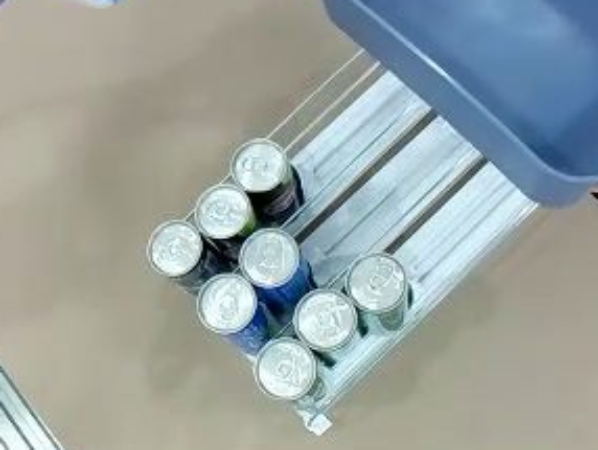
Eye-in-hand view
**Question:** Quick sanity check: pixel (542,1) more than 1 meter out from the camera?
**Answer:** nope

